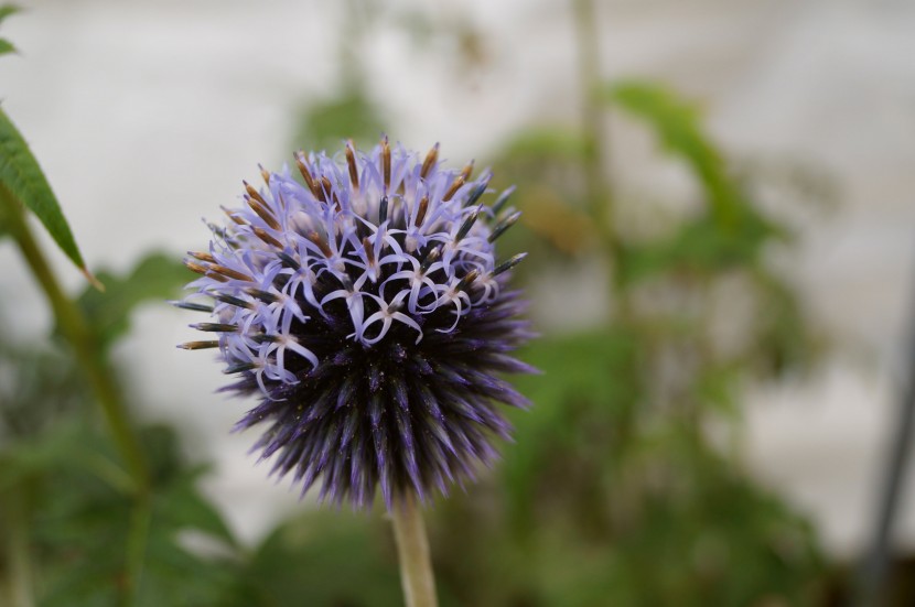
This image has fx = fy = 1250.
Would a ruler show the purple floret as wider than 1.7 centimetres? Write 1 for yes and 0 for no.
1
